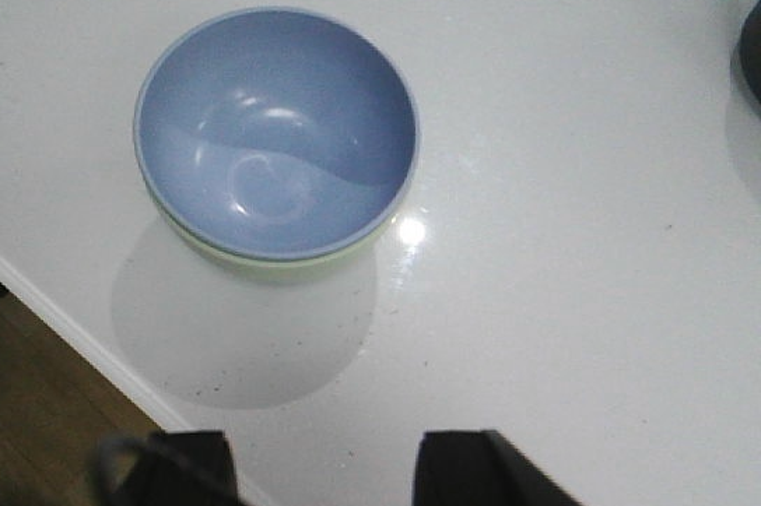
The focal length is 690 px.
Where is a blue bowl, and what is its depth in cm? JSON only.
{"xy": [274, 125], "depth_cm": 38.5}
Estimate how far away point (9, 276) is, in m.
0.370
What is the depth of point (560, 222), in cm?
39.5
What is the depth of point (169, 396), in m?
0.343
